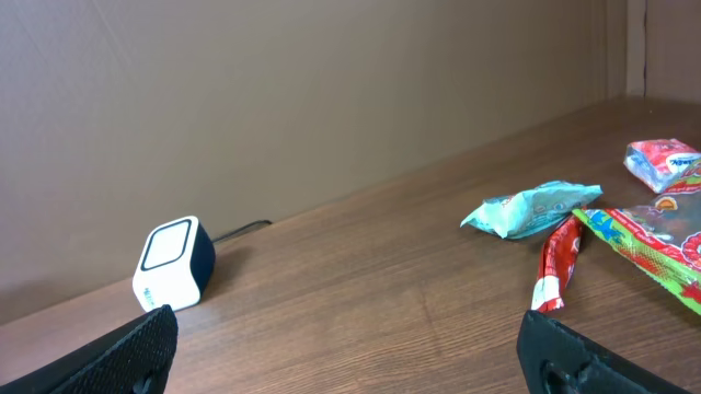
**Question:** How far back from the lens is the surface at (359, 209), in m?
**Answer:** 0.584 meters.

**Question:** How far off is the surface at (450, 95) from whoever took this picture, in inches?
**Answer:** That's 23.8 inches.

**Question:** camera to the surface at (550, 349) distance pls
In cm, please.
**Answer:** About 8.0 centimeters from the camera.

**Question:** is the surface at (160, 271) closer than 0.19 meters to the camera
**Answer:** no

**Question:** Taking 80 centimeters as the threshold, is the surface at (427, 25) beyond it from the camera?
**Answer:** no

